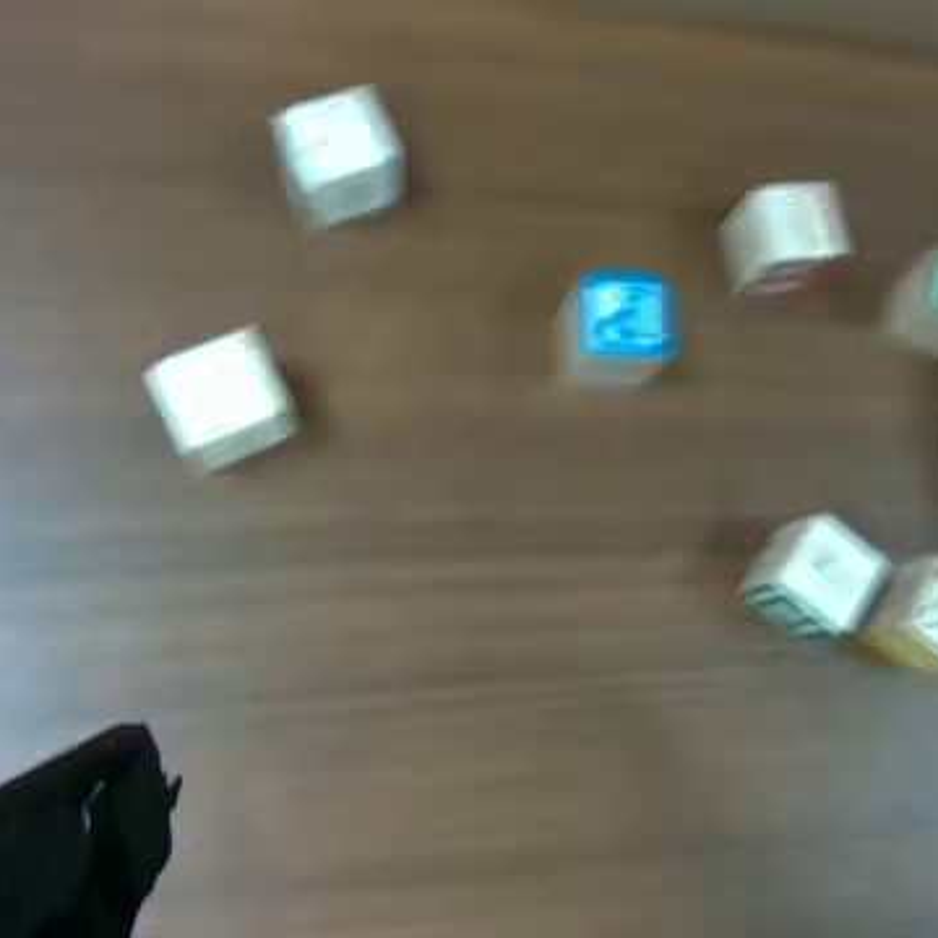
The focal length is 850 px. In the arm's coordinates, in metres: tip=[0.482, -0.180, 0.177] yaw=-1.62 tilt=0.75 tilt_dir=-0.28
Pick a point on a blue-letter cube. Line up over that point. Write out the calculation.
Blue-letter cube: pixel (621, 319)
Where the gripper would land: (458, 727)
Error right in the image: about 0.046 m
Error up in the image: about 0.132 m
Image right, in the arm's axes = (cos(yaw), sin(yaw)) = (cos(-1.62), sin(-1.62)) = (-0.049, -0.999)
Image up, in the arm's axes = (-sin(yaw), cos(yaw)) = (0.999, -0.049)
Move = error right * image right + error up * image up = 0.046 * (-0.049, -0.999) + 0.132 * (0.999, -0.049) = (0.130, -0.052) m
Target = tip + move = (0.482, -0.180) + (0.130, -0.052) = (0.612, -0.232) m
Length of the move = sqrt(0.130^2 + (-0.052)^2) = 0.140 m
Lined up before the move (within 0.02 m)? 0.140 >= 0.02, so no
